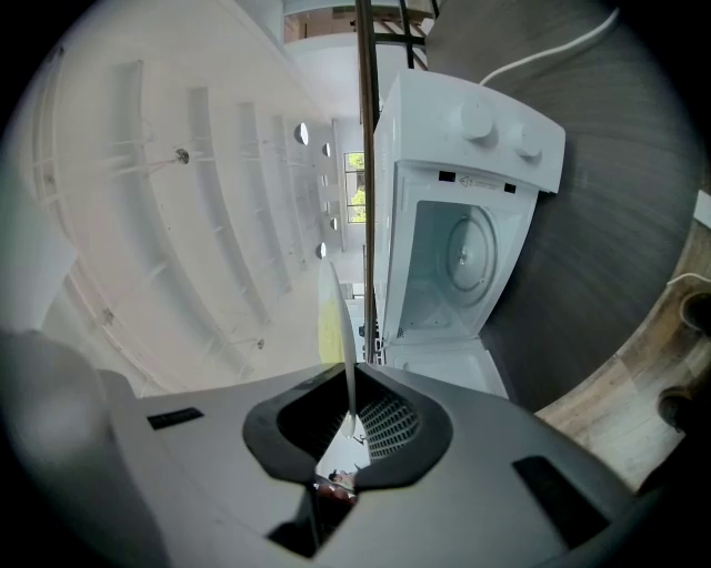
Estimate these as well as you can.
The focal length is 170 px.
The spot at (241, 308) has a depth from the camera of 347 cm.
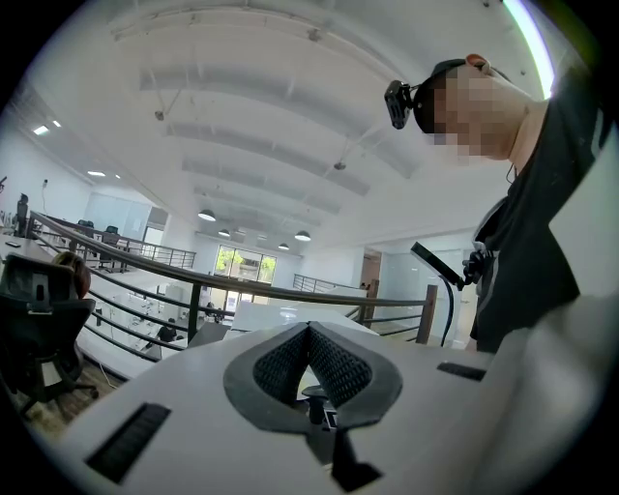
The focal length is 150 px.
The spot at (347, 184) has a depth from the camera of 383 cm.
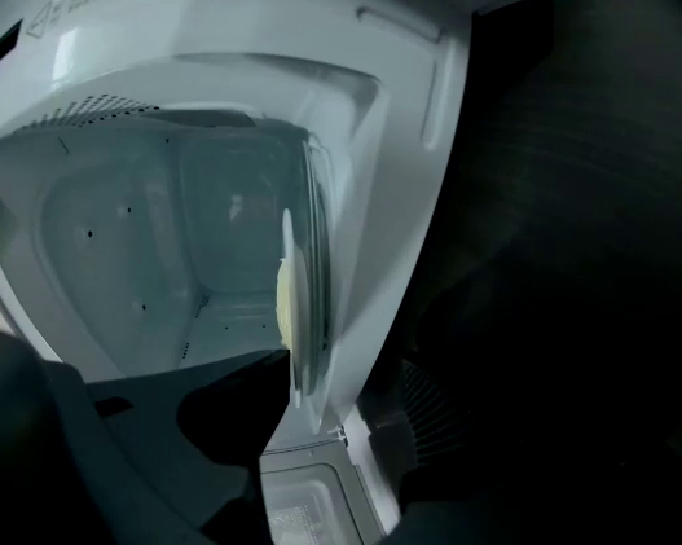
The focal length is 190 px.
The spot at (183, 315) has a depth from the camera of 27 cm.
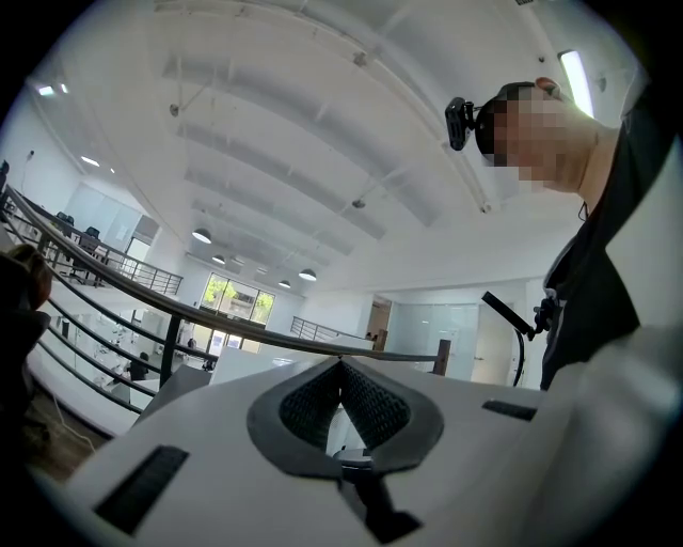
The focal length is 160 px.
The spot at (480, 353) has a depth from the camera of 301 cm.
